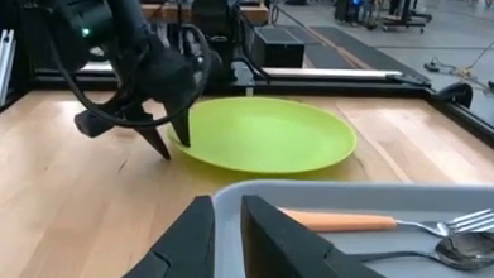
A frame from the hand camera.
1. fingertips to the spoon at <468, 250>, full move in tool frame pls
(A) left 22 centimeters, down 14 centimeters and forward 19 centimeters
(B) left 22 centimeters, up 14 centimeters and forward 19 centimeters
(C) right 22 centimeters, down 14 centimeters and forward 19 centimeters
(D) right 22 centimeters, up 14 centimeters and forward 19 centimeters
(C) right 22 centimeters, down 14 centimeters and forward 19 centimeters
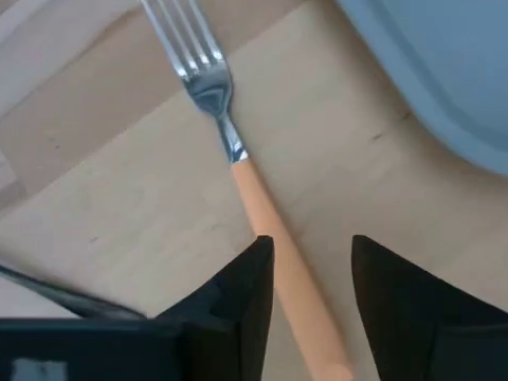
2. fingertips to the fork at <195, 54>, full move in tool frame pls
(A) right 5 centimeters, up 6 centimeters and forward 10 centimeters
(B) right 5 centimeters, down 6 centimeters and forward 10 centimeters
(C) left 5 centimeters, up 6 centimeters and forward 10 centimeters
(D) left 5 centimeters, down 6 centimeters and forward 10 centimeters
(C) left 5 centimeters, up 6 centimeters and forward 10 centimeters
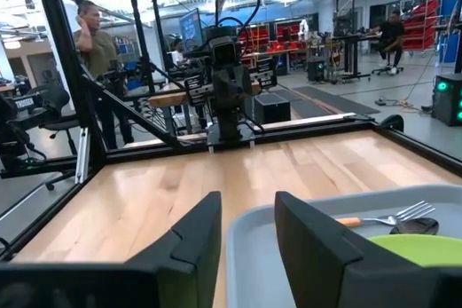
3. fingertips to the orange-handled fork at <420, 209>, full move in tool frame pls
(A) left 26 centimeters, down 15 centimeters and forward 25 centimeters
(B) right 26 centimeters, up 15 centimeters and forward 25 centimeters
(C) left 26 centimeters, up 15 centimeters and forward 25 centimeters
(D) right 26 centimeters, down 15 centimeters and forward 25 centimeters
(D) right 26 centimeters, down 15 centimeters and forward 25 centimeters
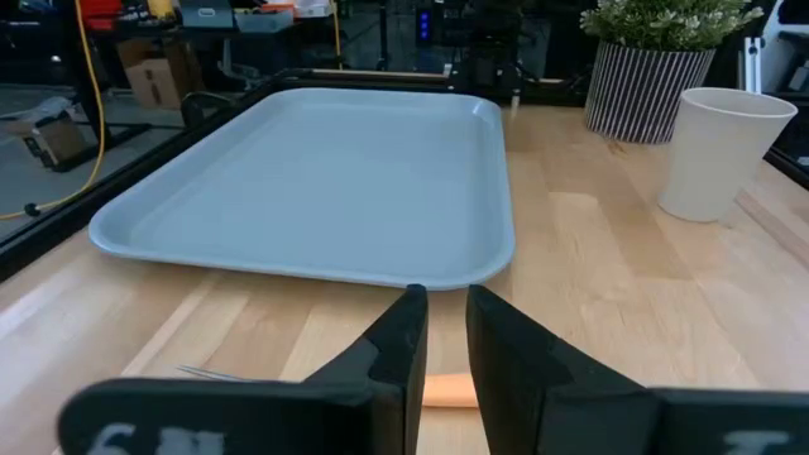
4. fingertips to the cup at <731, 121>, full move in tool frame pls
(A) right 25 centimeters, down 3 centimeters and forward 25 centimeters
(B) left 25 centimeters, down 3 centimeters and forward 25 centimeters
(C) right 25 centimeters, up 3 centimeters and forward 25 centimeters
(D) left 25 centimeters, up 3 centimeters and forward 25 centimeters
(C) right 25 centimeters, up 3 centimeters and forward 25 centimeters
